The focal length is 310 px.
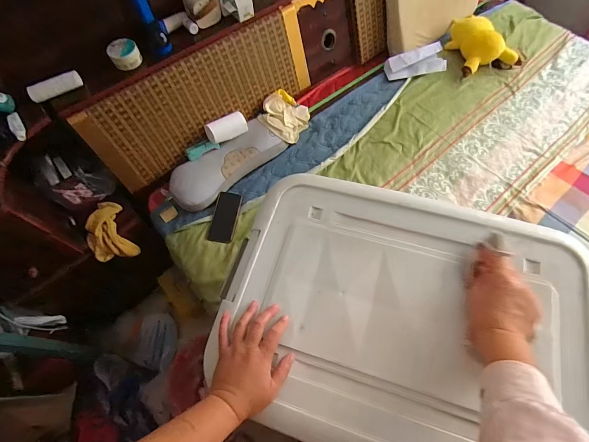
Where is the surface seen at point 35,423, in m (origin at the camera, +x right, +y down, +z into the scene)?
(-0.839, 0.657, 1.008)

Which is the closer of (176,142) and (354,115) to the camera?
(176,142)

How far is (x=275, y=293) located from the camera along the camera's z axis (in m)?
0.56

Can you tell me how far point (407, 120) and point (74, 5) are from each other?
42.41 inches

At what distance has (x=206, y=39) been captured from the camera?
3.106ft

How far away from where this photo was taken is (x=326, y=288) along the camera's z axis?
552 mm

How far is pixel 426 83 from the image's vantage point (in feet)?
3.95

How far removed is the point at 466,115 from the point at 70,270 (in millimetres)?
1475

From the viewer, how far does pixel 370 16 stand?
119.0 cm

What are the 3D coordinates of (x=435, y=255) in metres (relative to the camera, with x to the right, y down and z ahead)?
(0.246, 0.061, 0.542)

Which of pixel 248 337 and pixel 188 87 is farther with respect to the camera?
pixel 188 87

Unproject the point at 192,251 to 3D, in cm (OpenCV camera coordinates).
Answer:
(-30.4, 9.1, 92.4)

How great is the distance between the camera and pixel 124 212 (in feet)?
3.26

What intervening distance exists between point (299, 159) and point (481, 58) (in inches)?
32.60

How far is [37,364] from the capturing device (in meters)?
0.93

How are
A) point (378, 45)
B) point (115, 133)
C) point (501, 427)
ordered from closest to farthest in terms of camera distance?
point (501, 427) → point (115, 133) → point (378, 45)

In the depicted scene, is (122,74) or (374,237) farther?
(122,74)

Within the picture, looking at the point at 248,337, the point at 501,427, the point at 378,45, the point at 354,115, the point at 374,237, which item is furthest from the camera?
the point at 378,45

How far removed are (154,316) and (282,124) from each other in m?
0.91

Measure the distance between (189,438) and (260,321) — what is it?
0.18m

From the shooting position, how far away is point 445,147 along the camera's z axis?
1.07 m

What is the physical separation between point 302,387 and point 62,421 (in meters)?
1.10

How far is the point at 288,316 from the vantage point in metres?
0.53
